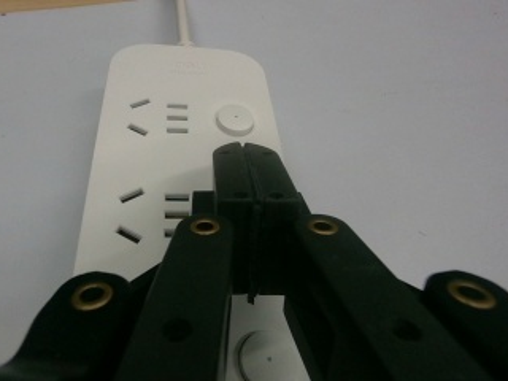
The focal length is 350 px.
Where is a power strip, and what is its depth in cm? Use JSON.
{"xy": [143, 167], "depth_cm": 11.5}
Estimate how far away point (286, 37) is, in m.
0.24
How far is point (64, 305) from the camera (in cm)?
5.8
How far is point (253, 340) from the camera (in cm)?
7.8
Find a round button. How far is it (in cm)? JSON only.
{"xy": [235, 121], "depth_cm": 13.0}
